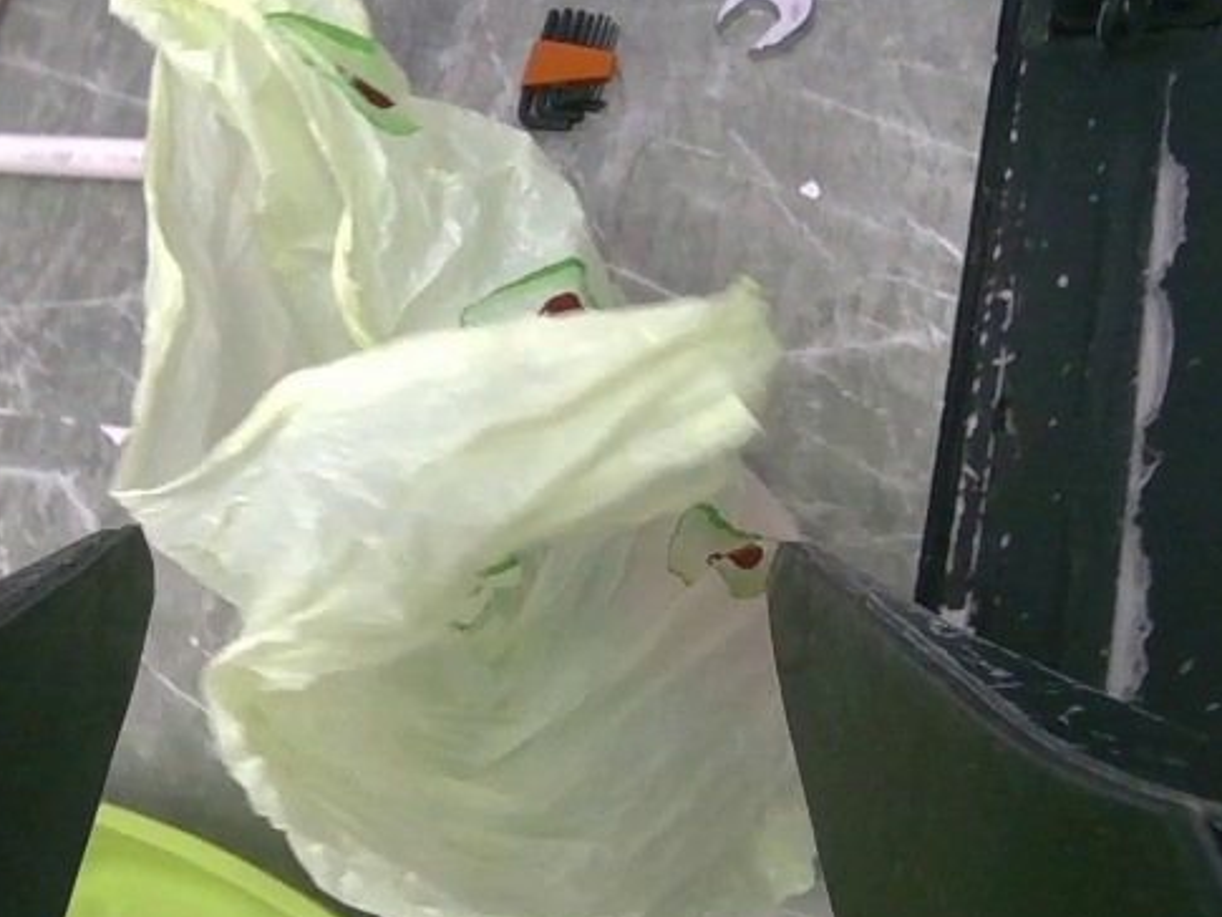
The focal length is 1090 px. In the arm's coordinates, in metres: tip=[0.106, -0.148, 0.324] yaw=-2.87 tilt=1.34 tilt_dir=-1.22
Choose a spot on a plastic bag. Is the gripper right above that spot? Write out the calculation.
Plastic bag: pixel (434, 467)
Going straight down, the gripper lands at: (761, 807)
Offset right in the image ≈ -0.012 m
Offset up in the image ≈ 0.023 m
Image right, in the arm's axes = (cos(yaw), sin(yaw)) = (cos(-2.87), sin(-2.87)) = (-0.963, -0.268)
Image up, in the arm's axes = (-sin(yaw), cos(yaw)) = (0.268, -0.963)
Move = offset right × image right + offset up × image up = -0.012 × (-0.963, -0.268) + 0.023 × (0.268, -0.963) = (0.018, -0.019) m
New position = tip + move = (0.106, -0.148) + (0.018, -0.019) = (0.124, -0.167) m
Length of the move = √(0.018² + (-0.019)²) = 0.026 m
Lined up (within 0.02 m)? 0.026 ≥ 0.02, so no
